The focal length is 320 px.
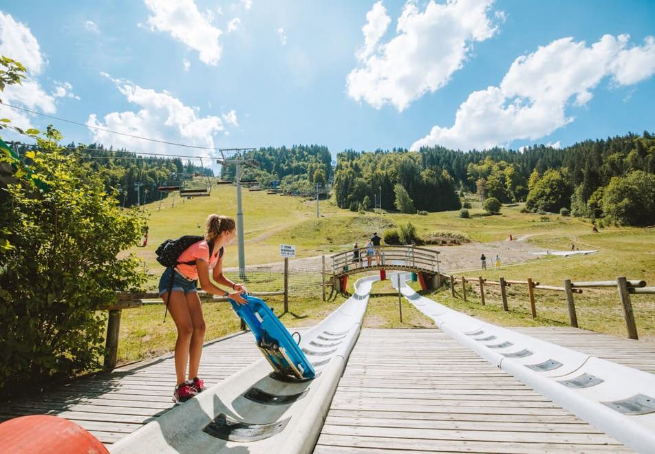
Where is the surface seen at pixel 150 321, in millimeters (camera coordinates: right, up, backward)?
(-5799, -3096, -10445)

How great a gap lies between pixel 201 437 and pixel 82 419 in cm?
155

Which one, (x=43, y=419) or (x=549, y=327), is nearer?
(x=43, y=419)

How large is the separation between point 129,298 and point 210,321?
584 cm

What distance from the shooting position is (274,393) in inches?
141

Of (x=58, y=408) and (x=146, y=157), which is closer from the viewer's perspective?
(x=58, y=408)

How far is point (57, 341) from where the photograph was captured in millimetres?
4285

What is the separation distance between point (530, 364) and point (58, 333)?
652 centimetres

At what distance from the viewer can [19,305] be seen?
3.81 meters

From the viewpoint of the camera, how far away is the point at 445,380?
3758 mm

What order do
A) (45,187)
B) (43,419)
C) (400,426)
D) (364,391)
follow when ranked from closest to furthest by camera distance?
(43,419)
(400,426)
(364,391)
(45,187)

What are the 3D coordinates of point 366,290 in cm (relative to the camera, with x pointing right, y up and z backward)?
(262, -428, -2147)

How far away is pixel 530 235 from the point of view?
55844mm

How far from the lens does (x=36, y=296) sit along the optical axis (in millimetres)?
3871

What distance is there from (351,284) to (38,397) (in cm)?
2114

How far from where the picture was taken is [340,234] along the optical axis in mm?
54156

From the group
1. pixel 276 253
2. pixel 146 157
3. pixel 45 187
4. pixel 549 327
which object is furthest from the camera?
pixel 276 253

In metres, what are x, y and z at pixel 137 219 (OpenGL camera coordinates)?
(-3.10, 0.12, -5.21)

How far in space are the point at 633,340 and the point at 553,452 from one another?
20.5 feet

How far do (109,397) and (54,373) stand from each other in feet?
4.34

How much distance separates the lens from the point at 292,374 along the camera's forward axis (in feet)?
12.4

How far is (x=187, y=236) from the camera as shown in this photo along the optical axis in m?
3.63

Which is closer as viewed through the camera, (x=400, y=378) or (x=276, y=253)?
(x=400, y=378)
